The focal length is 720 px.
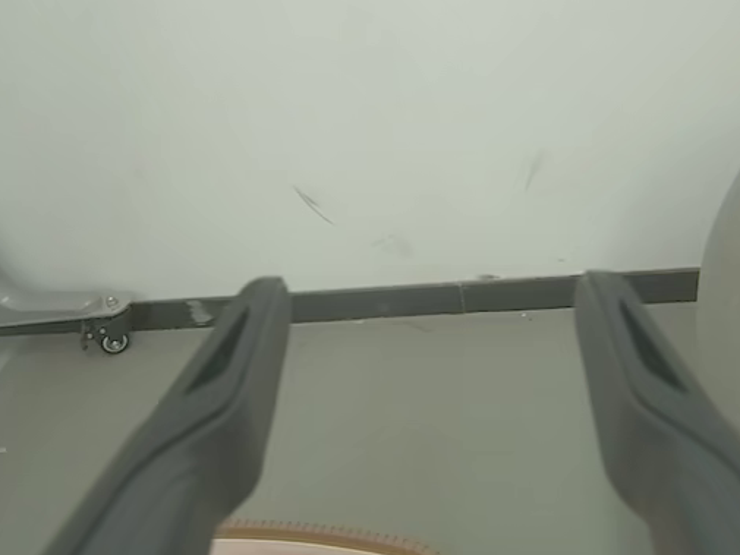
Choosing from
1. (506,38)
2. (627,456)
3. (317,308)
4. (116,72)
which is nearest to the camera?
(627,456)

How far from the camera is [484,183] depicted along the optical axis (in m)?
0.823

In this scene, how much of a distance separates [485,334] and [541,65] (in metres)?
0.328

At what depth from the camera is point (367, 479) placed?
74.8cm

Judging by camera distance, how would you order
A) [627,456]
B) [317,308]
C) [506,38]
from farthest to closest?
[317,308]
[506,38]
[627,456]

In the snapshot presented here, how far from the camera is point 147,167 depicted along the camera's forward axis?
90.2 centimetres

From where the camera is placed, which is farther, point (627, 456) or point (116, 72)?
point (116, 72)

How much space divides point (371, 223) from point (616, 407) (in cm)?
80.3

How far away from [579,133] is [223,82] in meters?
0.394

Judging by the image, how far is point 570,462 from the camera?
0.710 metres

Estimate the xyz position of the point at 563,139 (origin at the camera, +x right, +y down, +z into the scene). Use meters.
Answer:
(0.207, -0.147, 0.772)

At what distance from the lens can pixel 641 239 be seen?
32.50 inches

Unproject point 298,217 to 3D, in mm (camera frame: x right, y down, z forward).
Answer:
(-88, -74, 903)

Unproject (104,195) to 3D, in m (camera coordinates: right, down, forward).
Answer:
(-0.338, -0.105, 0.939)

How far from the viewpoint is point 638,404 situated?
0.278 ft

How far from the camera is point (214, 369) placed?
3.72 inches

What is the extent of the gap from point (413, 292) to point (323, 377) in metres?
0.158

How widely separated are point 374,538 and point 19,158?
70.3 centimetres

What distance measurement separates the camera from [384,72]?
768 millimetres

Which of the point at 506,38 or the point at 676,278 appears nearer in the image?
the point at 506,38

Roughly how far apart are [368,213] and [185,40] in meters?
0.282

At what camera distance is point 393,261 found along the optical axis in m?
0.914

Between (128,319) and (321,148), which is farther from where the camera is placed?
(128,319)
